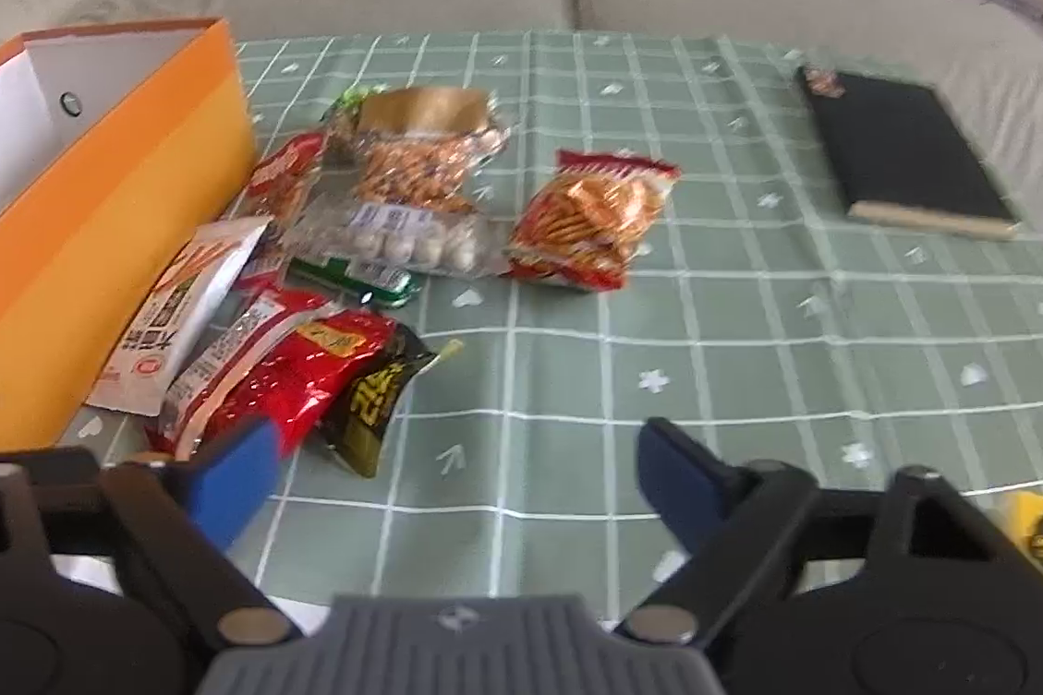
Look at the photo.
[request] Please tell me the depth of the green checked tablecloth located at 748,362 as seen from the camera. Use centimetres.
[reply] The camera is 32.4 cm from the green checked tablecloth located at 748,362.
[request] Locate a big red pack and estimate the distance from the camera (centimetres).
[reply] 286,380, 28.5 cm
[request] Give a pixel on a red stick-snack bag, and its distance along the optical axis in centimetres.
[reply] 591,219, 34.4 cm
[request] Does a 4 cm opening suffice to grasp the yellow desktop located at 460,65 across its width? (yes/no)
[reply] I can't find the yellow desktop in this picture.
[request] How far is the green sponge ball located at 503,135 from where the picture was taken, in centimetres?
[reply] No green sponge ball in view, so I can't say.
